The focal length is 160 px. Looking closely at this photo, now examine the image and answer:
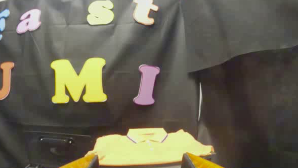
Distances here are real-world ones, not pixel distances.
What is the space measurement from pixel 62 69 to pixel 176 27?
34.90 inches

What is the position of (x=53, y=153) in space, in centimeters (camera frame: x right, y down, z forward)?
(-45.4, 37.4, 60.8)

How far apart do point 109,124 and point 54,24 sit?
911 mm

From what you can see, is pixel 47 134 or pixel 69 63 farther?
pixel 69 63

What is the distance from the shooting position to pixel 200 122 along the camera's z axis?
1.029m

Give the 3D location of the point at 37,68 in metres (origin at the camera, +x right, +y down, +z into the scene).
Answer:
(-0.757, -0.130, 0.915)

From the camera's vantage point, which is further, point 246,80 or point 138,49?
point 138,49

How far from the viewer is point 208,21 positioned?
0.852m

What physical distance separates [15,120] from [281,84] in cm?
156.7

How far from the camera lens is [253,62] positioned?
625 millimetres

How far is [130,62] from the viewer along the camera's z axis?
107.5 centimetres

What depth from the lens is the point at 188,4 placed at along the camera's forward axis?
108.9 cm

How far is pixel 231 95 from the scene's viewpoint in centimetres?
77.1

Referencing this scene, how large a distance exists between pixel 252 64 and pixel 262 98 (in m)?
0.184

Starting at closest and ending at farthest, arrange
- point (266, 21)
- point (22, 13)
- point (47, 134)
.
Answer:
point (266, 21) → point (47, 134) → point (22, 13)

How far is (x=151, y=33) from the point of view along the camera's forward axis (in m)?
1.140

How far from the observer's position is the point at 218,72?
0.878m

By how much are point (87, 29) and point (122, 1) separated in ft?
1.272

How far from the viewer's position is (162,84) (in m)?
1.118

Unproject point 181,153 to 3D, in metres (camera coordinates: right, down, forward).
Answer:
(0.106, 0.250, 0.465)

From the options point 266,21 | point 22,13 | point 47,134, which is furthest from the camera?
point 22,13

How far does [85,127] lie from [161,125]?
0.519 meters

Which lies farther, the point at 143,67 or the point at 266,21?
the point at 143,67
